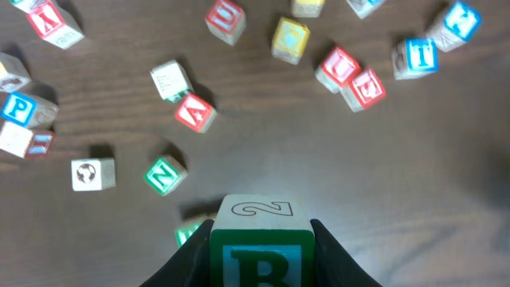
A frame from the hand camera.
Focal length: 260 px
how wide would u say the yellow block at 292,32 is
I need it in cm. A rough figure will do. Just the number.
3
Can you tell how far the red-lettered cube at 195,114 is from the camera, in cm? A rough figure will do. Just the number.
26
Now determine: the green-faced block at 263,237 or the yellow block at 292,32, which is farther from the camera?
yellow block
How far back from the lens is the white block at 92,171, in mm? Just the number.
265
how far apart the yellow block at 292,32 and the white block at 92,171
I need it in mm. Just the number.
250
